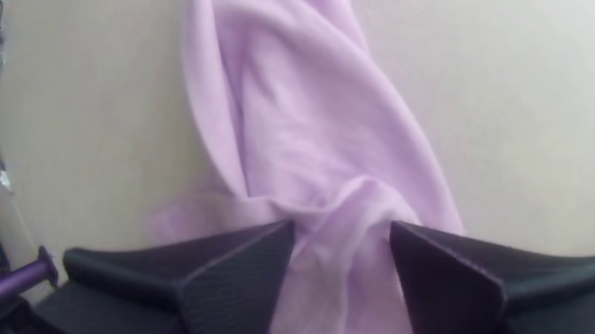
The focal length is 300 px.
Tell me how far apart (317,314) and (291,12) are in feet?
0.417

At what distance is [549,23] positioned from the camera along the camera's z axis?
10.2 cm

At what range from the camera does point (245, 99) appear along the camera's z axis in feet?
0.380

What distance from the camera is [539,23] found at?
0.104 m

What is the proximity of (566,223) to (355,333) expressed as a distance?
5.22 inches

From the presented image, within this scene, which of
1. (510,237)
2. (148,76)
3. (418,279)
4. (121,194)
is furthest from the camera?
(121,194)

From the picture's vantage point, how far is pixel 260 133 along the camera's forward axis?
0.115 m

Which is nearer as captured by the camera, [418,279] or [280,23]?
[418,279]

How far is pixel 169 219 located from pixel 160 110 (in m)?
0.069

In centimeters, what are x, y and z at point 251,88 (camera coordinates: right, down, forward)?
(-1.9, -3.0, 11.5)

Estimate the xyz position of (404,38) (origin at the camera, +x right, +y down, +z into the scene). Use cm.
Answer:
(5.0, -6.2, 12.8)

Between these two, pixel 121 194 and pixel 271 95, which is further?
pixel 121 194

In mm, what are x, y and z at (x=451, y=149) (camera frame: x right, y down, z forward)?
(73, -8, 131)

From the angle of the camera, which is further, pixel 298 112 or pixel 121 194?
pixel 121 194

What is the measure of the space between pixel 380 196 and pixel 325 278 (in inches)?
1.60

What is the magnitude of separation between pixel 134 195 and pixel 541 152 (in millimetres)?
255

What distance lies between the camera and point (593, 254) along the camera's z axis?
0.112 metres

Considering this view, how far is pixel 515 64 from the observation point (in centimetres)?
11.3

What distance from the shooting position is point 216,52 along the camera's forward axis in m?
0.110

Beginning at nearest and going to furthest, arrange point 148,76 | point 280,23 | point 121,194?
point 280,23 < point 148,76 < point 121,194

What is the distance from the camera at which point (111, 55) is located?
0.181 m

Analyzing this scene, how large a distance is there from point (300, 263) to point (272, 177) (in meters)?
0.037

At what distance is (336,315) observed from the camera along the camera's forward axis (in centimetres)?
12.1
